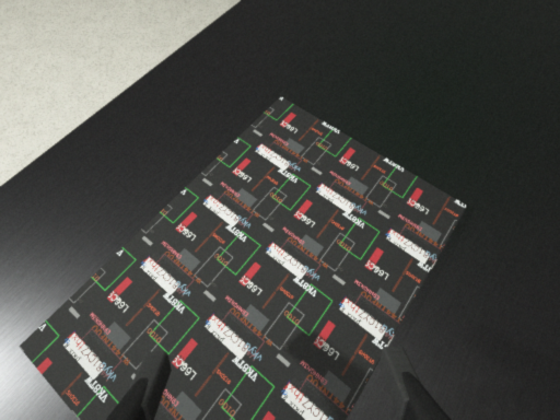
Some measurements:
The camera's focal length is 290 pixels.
Point column 535, row 220 is at a depth of 0.206 meters.
The additional distance from the camera to point column 10, row 163, beyond point column 400, row 247, is 0.802 meters.
Depth-wise, point column 345, row 61 exceeds the book seen at column 256, row 282 by 0.097 meters.
